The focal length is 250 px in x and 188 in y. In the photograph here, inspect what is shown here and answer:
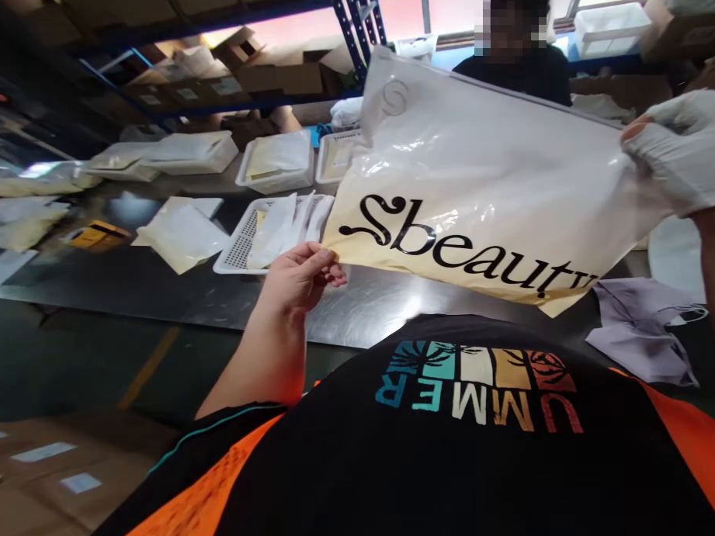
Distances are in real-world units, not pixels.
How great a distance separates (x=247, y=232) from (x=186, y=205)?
502mm

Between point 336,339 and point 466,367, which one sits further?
point 336,339

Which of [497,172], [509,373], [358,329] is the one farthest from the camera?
[358,329]

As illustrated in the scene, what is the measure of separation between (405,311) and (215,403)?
497mm

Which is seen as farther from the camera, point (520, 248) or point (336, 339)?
point (336, 339)

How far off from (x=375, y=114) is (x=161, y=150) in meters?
1.60

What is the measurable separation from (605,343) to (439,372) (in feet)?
1.73

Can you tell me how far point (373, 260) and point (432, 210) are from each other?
0.10 m

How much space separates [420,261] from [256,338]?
0.23 m

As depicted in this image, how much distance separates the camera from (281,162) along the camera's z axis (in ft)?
3.65

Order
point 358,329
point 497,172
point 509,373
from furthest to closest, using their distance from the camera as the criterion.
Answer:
point 358,329
point 497,172
point 509,373

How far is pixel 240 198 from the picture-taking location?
165.7 cm

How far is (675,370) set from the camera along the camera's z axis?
374 millimetres

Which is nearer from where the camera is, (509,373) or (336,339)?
(509,373)

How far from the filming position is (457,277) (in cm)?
25.8

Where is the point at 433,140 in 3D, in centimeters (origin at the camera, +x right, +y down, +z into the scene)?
(7.2, -15.8, 22.6)

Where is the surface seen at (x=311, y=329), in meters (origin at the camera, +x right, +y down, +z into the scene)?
(-0.132, 0.246, 0.786)

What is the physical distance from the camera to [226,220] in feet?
5.78

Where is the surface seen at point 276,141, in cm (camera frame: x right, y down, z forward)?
(-33.6, -72.9, 120.6)

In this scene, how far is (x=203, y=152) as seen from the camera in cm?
136.0

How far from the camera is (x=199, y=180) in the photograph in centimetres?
156.7

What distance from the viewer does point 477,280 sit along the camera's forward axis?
0.836 feet

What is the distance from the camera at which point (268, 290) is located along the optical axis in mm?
318
